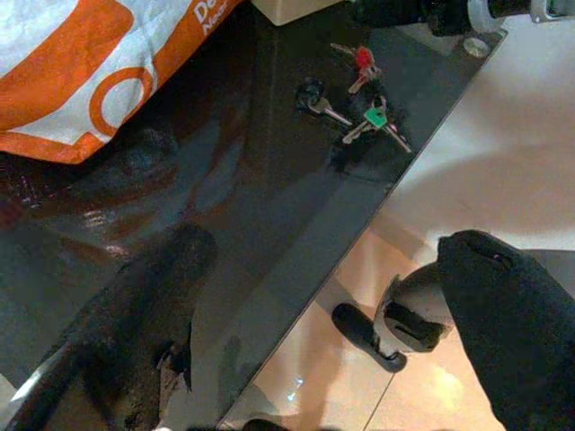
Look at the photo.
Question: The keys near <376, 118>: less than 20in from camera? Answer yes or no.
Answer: yes

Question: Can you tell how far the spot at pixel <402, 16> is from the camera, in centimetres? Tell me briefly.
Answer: The distance between the lens and the spot at pixel <402, 16> is 21.7cm.

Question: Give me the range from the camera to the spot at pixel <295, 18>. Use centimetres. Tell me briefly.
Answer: From where the picture was taken, the spot at pixel <295, 18> is about 36.0cm away.

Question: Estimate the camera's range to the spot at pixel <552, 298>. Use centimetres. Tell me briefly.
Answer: The spot at pixel <552, 298> lies at roughly 6.9cm from the camera.

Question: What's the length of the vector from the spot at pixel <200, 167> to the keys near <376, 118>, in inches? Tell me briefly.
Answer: The spot at pixel <200, 167> and the keys near <376, 118> sit about 6.2in from each other.

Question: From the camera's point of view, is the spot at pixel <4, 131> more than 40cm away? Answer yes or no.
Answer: no

